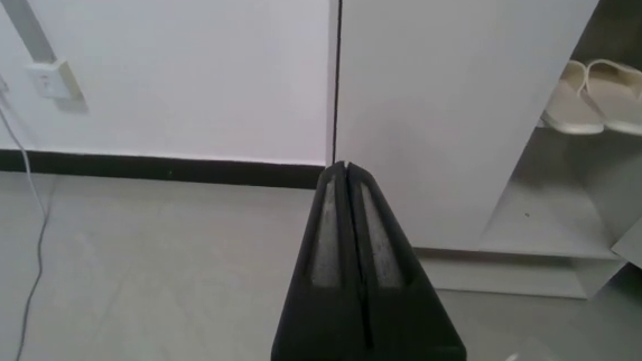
Input: If you stretched a string from the spot at (535, 308) straight to the spot at (34, 202), how long would it be? Use inches. Tell me briefly.
Output: They're about 39.6 inches apart.
Input: Please estimate how far the spot at (448, 172) lies from the spot at (148, 55). Use inches. Tell me briefly.
Output: Best guess: 21.1 inches.
Input: Quick one: depth of the spot at (148, 55)? Use inches. Tell me briefly.
Output: About 25.0 inches from the camera.
Input: Give me the direct distance from the spot at (138, 304) to the spot at (199, 302). Use inches. Tell me briefly.
Output: Roughly 4.1 inches in a straight line.
Input: Which is nearer to us in this shot, the spot at (639, 83) or the spot at (199, 302)? Tell me briefly.
Output: the spot at (639, 83)
Input: Camera distance of the spot at (448, 172)? Use inches. Tell me briefly.
Output: Roughly 18.2 inches.
